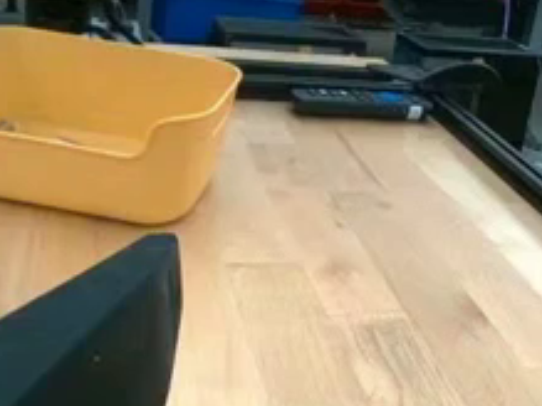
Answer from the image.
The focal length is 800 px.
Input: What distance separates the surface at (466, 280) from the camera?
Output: Approx. 0.490 m
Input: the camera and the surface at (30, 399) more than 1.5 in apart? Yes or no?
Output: Yes
